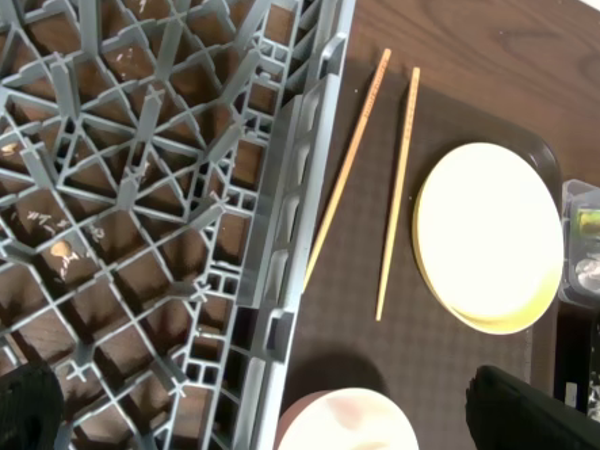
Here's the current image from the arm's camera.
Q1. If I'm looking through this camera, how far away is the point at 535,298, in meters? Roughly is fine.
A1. Roughly 0.46 meters.

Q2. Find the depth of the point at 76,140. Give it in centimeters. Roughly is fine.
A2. 30 centimeters, roughly.

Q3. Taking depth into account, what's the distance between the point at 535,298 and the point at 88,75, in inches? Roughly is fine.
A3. approx 18 inches

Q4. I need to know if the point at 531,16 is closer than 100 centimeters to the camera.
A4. Yep

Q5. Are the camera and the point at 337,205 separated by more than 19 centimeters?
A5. Yep

